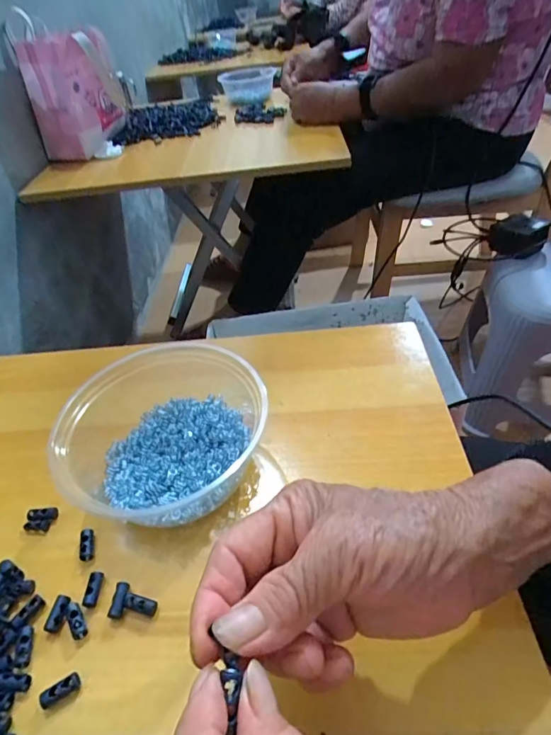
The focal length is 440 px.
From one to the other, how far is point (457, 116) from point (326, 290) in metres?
0.700

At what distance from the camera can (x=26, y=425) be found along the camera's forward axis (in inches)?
14.38

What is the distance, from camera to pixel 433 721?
20.2cm

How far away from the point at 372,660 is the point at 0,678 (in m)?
0.193

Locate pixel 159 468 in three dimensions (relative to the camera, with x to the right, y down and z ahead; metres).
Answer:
(-0.079, 0.069, 0.298)

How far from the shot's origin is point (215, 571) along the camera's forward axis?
0.180 metres

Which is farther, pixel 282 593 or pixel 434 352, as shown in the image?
pixel 434 352

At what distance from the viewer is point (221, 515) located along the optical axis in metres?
0.287

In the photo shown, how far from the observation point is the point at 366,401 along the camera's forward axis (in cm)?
35.0

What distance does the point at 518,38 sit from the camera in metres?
0.683

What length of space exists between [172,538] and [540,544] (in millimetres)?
207

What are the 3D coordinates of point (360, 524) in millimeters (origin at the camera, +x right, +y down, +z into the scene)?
(35, 64, 177)

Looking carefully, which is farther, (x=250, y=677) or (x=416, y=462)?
(x=416, y=462)

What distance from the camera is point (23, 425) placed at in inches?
14.38

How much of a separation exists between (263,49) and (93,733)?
7.145ft

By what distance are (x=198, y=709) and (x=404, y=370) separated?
0.945 ft

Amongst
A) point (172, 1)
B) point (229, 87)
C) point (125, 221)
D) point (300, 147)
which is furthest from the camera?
point (172, 1)

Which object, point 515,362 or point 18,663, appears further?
point 515,362

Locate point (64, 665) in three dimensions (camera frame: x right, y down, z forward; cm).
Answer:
(-11.3, 15.9, 23.3)

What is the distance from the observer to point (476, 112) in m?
0.778

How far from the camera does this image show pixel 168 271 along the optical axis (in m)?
1.616

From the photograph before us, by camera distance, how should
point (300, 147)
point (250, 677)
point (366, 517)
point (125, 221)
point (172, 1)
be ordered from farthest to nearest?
point (172, 1), point (125, 221), point (300, 147), point (366, 517), point (250, 677)
